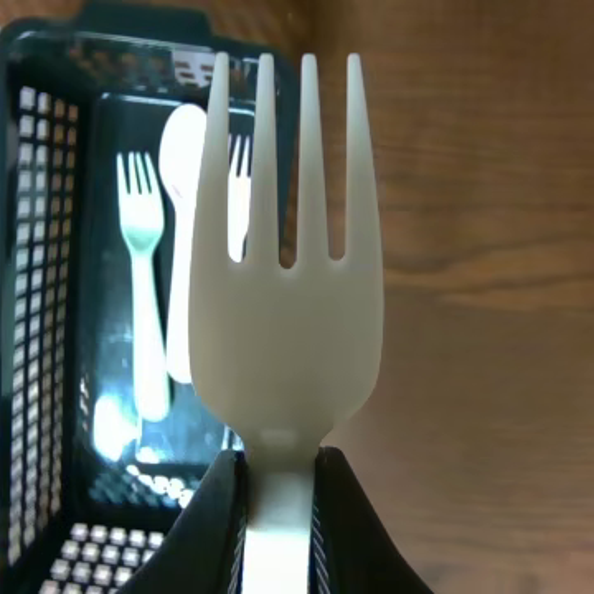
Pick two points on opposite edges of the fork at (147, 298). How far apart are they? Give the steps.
Real span ≈ 16.1 cm
Edges: (137, 154), (157, 419)
Apparent span = √((157 - 137)² + (419 - 154)²) = 266 px
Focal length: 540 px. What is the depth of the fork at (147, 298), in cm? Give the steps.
Depth = focal length × real span / apparent span = 540 × 16.1 / 266 = 32.7 cm
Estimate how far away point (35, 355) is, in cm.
27.8
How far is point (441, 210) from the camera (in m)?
0.316
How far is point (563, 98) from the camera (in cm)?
30.2
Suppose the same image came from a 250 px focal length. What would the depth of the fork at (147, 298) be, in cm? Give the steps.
Depth = focal length × real span / apparent span = 250 × 16.1 / 266 = 15.1 cm
